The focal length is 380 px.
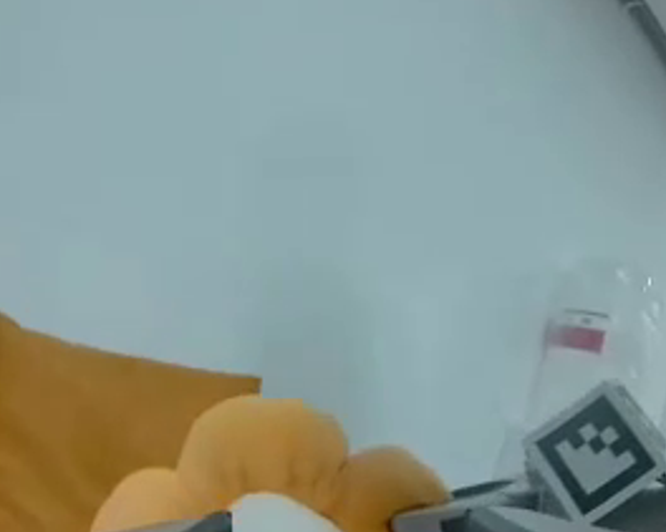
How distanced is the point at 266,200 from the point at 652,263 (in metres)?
1.578

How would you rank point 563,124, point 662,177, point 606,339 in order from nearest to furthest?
1. point 606,339
2. point 563,124
3. point 662,177

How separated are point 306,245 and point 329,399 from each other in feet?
0.937

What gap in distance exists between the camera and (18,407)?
14.61 inches

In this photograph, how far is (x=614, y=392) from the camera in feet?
0.591

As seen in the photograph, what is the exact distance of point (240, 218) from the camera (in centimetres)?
62.7

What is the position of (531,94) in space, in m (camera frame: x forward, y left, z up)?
(0.965, -0.537, 0.490)

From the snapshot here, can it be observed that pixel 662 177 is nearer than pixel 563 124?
No

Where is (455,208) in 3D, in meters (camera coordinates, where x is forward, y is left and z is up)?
(0.824, -0.267, 0.132)

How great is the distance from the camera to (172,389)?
495 mm

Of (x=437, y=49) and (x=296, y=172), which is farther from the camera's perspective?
(x=437, y=49)

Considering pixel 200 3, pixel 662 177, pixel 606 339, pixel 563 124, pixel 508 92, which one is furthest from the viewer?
pixel 662 177

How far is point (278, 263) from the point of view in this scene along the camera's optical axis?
2.133 feet

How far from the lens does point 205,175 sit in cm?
60.5

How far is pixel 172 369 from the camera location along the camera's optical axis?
51.9cm

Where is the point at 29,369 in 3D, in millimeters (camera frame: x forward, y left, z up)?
(399, 386, -117)

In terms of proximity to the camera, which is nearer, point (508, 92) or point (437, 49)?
point (437, 49)

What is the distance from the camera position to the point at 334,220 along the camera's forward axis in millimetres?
698

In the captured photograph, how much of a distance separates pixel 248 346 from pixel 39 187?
41.0 centimetres

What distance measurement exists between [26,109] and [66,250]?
9.10 inches

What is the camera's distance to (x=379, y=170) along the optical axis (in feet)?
2.445

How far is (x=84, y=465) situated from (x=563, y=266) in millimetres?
1182

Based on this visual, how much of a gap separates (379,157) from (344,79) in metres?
0.166
